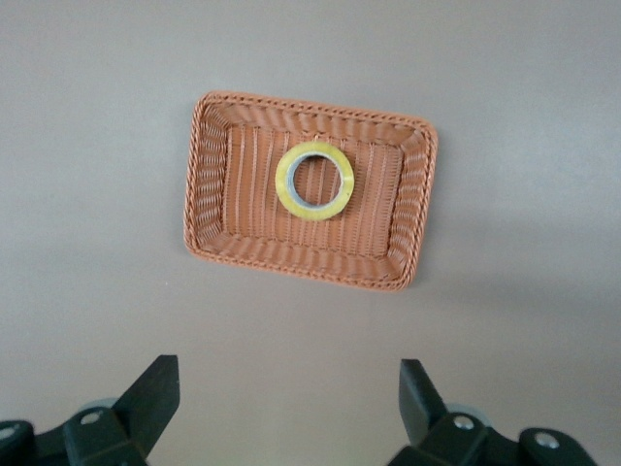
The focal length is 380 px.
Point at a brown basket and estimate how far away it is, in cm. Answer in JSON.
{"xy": [238, 222], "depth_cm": 61.3}
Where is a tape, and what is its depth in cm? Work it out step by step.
Position in the image: (303, 209)
Edges: (276, 181), (353, 181)
Size in the image = 353 - 276 = 77 px
Real size ~ 11.1 cm
Depth = focal length * real size / size in the image = 380 * 11.1 / 77 = 54.8 cm
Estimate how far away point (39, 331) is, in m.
0.682
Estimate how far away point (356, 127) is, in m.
0.536
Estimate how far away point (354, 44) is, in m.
0.554
